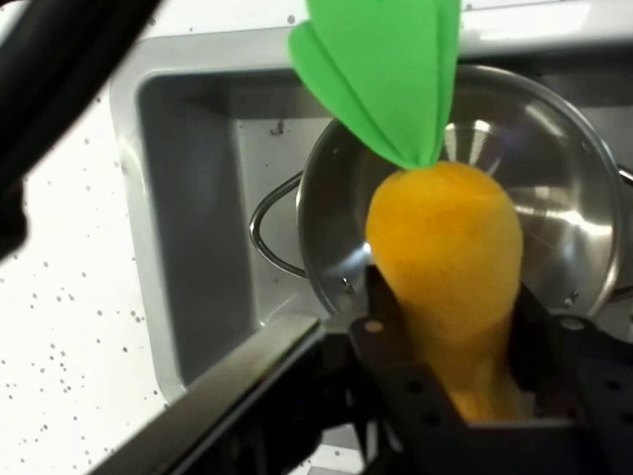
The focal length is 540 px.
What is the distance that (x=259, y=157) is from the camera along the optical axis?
0.957ft

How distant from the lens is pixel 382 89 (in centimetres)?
14.5

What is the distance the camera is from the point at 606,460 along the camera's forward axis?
0.076m

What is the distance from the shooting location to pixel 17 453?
1.166 feet

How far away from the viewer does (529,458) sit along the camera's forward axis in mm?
85

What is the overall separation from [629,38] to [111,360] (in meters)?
0.285

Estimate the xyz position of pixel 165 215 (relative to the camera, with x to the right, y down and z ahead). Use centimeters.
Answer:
(-7.1, -1.0, 26.1)

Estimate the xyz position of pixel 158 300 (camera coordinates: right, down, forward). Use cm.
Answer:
(-7.5, 3.0, 26.5)

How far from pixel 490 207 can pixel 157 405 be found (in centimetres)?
8.9

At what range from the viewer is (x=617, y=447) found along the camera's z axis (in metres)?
0.077

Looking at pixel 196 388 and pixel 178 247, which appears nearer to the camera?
pixel 196 388

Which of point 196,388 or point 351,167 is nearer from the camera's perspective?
point 196,388

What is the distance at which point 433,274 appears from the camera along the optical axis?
0.439 ft

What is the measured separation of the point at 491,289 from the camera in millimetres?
132

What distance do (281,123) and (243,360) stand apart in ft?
0.606

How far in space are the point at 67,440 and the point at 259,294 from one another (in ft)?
0.488

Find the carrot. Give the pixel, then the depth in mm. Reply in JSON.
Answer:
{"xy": [446, 234], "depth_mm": 134}

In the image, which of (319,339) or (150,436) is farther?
(319,339)
